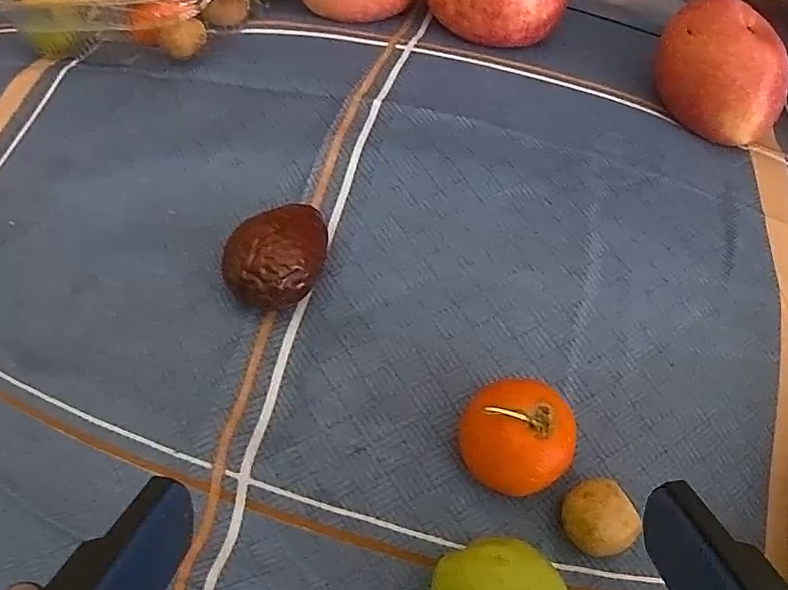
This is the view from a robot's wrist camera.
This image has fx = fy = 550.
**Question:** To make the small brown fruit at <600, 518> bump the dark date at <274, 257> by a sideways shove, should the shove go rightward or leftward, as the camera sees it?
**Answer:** Leftward

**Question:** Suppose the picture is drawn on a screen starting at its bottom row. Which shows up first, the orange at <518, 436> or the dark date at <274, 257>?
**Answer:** The orange

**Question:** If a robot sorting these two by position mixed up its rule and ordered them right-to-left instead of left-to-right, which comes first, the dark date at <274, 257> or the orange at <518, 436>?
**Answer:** The orange

